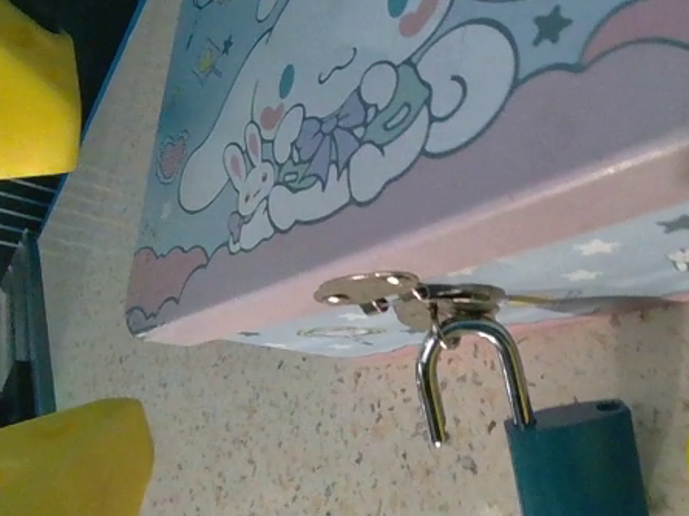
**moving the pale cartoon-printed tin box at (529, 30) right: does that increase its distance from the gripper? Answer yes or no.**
Yes

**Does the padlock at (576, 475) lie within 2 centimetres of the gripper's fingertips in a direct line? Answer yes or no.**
No

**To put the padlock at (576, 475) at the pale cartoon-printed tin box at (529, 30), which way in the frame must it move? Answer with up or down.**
Up

